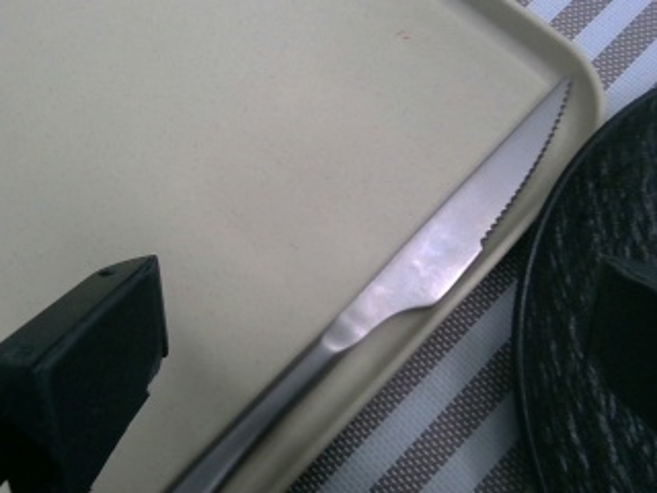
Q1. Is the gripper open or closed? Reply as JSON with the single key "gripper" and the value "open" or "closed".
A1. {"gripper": "open"}

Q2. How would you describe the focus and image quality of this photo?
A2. The image is slightly soft and grainy, but the main objects are still clear enough to make out.

Q3. Give the depth of the knife at 430,255 relative to the camera. Measure in inches.
A3. about 6.0in

Q4. What distance separates the spot at 399,204 from the camera? Measure in inches.
A4. about 6.3in

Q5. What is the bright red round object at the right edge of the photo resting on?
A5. It's black, not red; a striped surface.

